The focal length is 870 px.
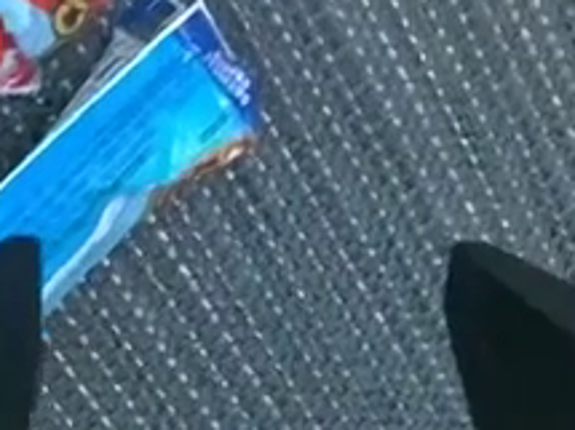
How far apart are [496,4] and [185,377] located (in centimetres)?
12.5

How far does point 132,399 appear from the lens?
0.717ft

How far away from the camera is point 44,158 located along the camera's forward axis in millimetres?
172

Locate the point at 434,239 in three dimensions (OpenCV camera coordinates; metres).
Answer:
(0.038, 0.006, 0.241)

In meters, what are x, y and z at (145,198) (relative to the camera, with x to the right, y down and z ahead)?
(-0.031, -0.004, 0.187)

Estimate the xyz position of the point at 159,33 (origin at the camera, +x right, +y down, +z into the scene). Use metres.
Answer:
(-0.027, -0.039, 0.180)

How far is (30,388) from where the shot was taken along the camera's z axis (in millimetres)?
84

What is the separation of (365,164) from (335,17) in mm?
39

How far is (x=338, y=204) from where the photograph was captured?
227 mm

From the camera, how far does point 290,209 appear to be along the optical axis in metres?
0.222

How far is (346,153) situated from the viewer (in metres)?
0.224

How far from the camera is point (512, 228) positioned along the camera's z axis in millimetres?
250

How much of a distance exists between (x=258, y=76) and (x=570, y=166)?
0.319 feet

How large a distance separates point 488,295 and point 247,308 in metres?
0.133

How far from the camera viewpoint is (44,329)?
0.288ft

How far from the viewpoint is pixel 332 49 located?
0.706 ft

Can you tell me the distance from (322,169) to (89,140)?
0.069 metres
